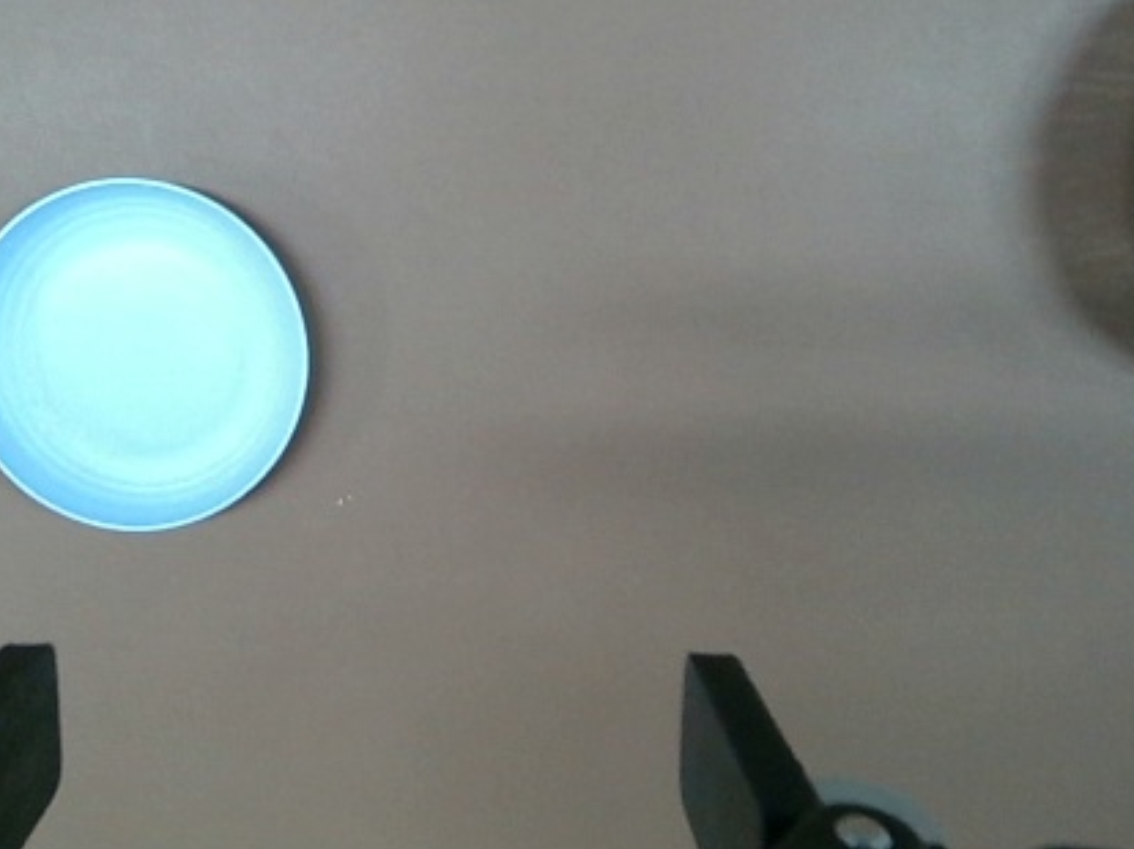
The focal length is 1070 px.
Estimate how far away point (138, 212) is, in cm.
59.0
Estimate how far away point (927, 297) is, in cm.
60.0
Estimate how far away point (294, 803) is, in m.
0.640
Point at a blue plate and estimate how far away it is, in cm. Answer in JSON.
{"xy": [130, 327], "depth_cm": 60.3}
